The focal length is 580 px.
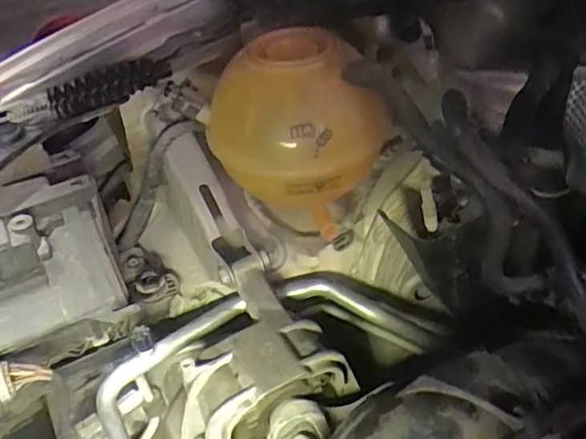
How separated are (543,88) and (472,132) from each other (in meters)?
0.08

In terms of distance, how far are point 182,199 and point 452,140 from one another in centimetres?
31.3

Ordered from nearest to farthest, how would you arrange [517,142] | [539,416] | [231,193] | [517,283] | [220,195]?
[539,416] → [517,283] → [517,142] → [220,195] → [231,193]

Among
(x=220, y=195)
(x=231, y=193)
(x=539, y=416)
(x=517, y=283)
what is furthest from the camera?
(x=231, y=193)

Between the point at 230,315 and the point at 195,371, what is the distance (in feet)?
0.28

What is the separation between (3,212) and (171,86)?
0.569ft

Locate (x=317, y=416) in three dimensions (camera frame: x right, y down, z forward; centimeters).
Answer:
(1.9, 15.9, 46.5)

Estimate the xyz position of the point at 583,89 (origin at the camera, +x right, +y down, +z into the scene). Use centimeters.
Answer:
(22.3, -10.0, 44.2)

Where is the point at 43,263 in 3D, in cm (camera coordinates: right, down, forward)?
(-20.9, 3.7, 48.5)

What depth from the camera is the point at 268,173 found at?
0.48 meters

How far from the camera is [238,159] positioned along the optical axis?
0.50 meters

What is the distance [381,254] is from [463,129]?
0.23 meters

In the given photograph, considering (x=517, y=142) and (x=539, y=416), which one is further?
(x=517, y=142)

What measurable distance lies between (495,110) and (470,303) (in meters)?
0.19

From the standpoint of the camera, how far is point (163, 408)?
604mm

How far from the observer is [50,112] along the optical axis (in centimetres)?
51.0

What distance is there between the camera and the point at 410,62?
1.616 feet

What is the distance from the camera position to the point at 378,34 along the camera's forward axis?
1.510 feet

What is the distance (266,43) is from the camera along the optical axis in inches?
19.94

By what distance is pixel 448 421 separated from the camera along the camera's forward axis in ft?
1.11

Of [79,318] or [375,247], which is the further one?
[375,247]

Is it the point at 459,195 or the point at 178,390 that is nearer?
the point at 459,195

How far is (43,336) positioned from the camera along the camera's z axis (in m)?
0.50
